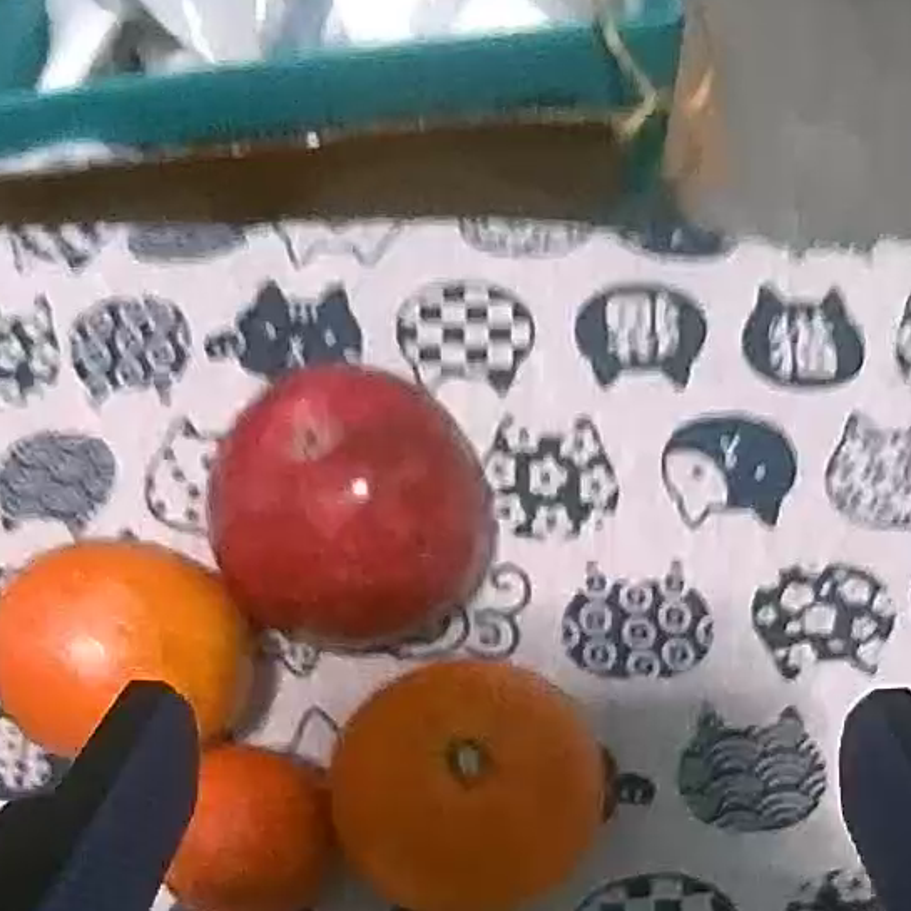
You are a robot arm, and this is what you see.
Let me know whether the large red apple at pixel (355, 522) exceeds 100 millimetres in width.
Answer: No.
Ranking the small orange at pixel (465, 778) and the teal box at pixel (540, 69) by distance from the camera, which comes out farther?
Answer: teal box
